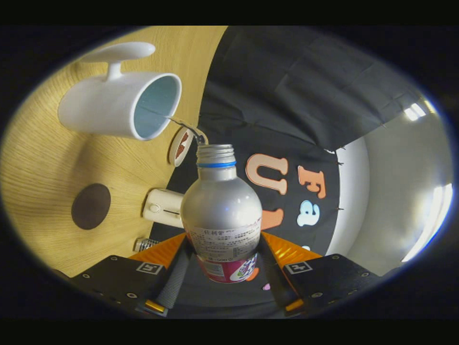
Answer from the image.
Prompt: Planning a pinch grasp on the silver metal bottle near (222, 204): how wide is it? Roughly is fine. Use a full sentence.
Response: Edge to edge, the silver metal bottle near (222, 204) spans 0.06 m.

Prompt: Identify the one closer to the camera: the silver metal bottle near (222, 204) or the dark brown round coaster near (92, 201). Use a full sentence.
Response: When the silver metal bottle near (222, 204) and the dark brown round coaster near (92, 201) are compared by distance to the camera, the closer is the silver metal bottle.

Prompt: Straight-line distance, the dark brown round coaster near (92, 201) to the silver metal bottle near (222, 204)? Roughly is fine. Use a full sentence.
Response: The dark brown round coaster near (92, 201) and the silver metal bottle near (222, 204) are 0.23 m apart.

